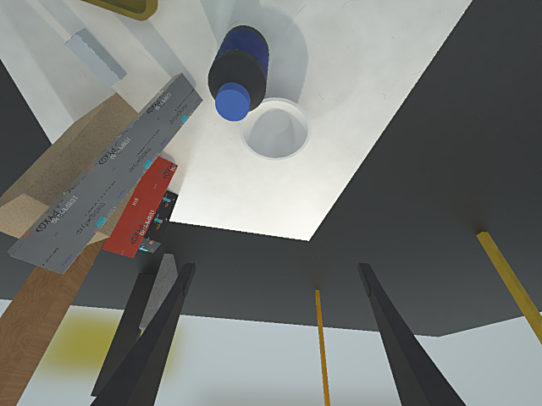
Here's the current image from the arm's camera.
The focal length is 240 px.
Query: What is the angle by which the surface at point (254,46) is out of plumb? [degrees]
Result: 0
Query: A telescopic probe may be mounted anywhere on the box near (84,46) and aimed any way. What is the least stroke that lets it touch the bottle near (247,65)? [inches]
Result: 5.1
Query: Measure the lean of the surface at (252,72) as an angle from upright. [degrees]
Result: 32
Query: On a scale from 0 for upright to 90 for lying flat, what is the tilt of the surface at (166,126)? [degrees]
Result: 25
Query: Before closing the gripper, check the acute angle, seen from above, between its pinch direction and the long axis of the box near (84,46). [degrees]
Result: 64
